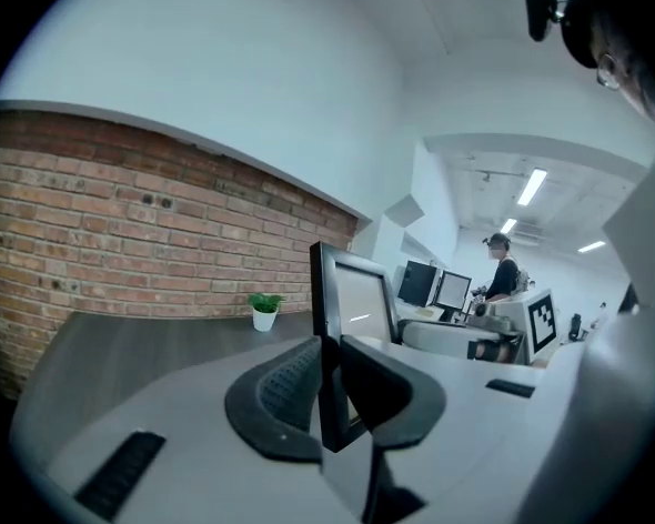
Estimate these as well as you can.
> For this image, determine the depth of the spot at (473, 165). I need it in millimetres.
Roughly 1986 millimetres.
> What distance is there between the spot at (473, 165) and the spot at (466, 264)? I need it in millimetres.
Roughly 2975 millimetres.
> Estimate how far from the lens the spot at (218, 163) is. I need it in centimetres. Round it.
54 centimetres.
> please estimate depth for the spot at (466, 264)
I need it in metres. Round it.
It's roughly 3.92 metres from the lens.
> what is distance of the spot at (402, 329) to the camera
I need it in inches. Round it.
6 inches.
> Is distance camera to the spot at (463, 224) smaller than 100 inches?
no
